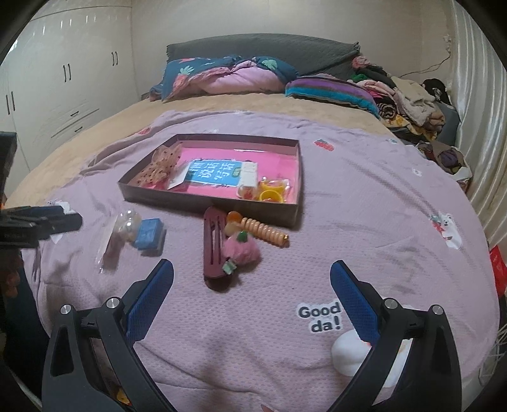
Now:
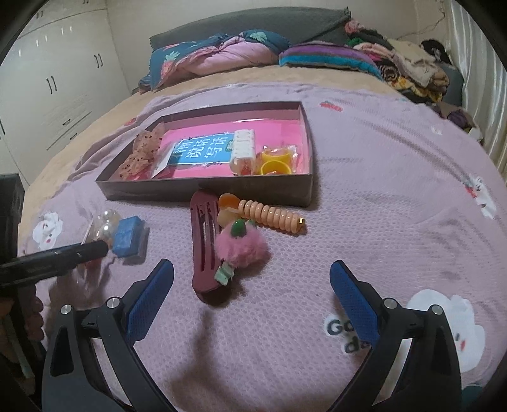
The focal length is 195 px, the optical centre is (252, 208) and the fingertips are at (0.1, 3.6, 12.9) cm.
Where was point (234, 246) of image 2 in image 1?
[238, 248]
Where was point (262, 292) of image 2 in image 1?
[254, 283]
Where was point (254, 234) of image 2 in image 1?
[252, 243]
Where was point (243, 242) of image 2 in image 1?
[245, 246]
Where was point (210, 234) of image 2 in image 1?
[218, 240]
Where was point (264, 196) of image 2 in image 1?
[260, 216]
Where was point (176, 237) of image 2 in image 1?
[190, 239]
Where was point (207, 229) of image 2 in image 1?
[216, 236]
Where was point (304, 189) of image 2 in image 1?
[290, 214]
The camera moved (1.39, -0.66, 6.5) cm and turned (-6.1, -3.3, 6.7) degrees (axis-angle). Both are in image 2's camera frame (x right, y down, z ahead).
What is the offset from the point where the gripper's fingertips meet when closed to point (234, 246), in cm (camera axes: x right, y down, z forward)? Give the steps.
Same point in image 1: (238, 248)
Lens distortion: small
With the camera's turn undone = (238, 248) rotated by (6.1, 3.3, -6.7) degrees = (253, 227)
Shift in x = 253 - 234 = 19 px
Pixels from centre = 253 - 252 = 1 px
Depth = (focal length × move right - pixels from centre × move ahead) / shift = (195 × 1.39 - 1 × 6.5) / 19 = (271.05 - 6.5) / 19 = 264.55 / 19 = 13.9 cm
Right of the camera = (x - centre x) × depth / focal length = (234 - 252) × 13.9 / 195 = -1.3 cm
Down from the camera = (y - centre y) × depth / focal length = (246 - 208) × 13.9 / 195 = 2.7 cm
Offset = (right, down, depth) - fingertips = (-1.3, 2.7, 13.9) - (0.1, 3.6, 12.9) = (-1.4, -0.9, 1.0) cm
Would the fingertips close on that exact spot? maybe
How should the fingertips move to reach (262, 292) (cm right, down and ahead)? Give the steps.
Same point in image 1: (254, 283)
Lens distortion: small
With the camera's turn undone = (254, 283) rotated by (6.1, 3.3, -6.7) degrees = (272, 259)
Shift in y = 259 - 292 = -33 px
Pixels from centre = 259 - 208 = 51 px
Depth = (focal length × move down - pixels from centre × move ahead) / shift = (195 × (-0.66) - 51 × 6.5) / (-33) = (-128.7 - 331.5) / (-33) = -460.2 / (-33) = 13.9 cm
Right of the camera ≈ 0.8 cm
Down from the camera ≈ 6.4 cm
Offset = (right, down, depth) - fingertips = (0.8, 6.4, 13.9) - (0.1, 3.6, 12.9) = (0.7, 2.8, 1.0) cm
Would the fingertips close on that exact spot? no
